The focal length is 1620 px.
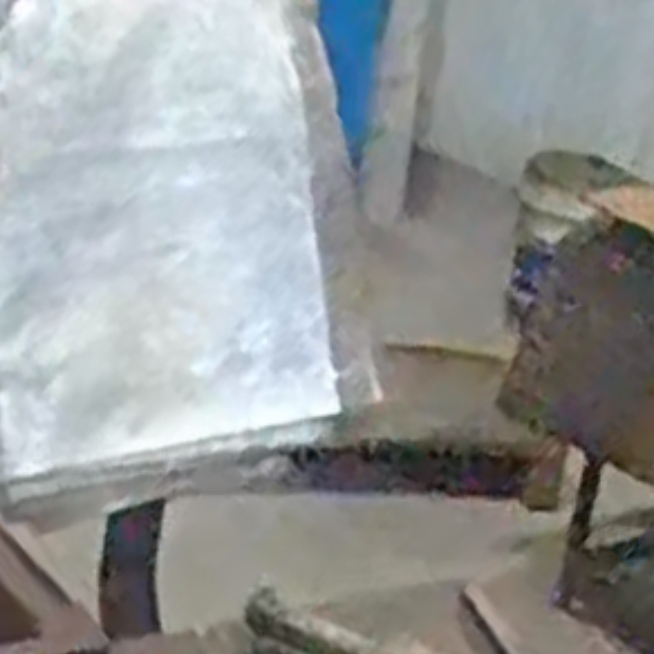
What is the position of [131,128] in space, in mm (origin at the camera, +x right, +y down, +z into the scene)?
(-121, -123, 1009)

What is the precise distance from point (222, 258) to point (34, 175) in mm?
128

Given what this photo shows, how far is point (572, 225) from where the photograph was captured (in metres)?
0.998

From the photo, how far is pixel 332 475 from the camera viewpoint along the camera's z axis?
3.469 ft

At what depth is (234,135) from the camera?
103.0 cm

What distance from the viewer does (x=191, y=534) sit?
110.1cm

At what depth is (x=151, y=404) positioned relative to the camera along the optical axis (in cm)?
98.0

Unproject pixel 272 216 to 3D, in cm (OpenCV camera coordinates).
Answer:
(-3.5, -7.1, 103.3)

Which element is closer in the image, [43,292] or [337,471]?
[43,292]

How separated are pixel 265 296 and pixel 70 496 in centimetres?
18.3

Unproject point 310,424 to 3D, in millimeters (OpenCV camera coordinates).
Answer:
(-10, 61, 1010)

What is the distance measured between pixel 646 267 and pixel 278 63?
0.262m

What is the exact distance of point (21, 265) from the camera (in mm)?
949

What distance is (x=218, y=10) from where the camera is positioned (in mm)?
1012

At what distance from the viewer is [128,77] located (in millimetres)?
1005

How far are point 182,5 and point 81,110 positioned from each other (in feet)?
0.299

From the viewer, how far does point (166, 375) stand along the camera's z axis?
986 millimetres

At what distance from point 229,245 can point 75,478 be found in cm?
18.5

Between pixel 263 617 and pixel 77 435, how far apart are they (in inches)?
6.21
